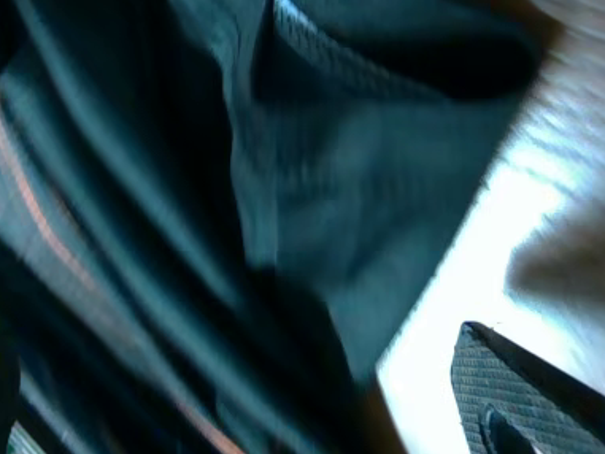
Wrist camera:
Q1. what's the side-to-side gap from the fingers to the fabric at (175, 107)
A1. Left 1.4 cm

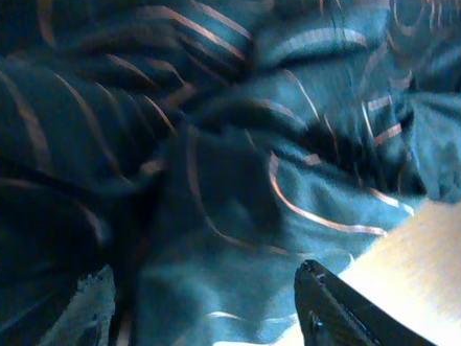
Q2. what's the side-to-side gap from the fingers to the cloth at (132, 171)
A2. Left 2.4 cm

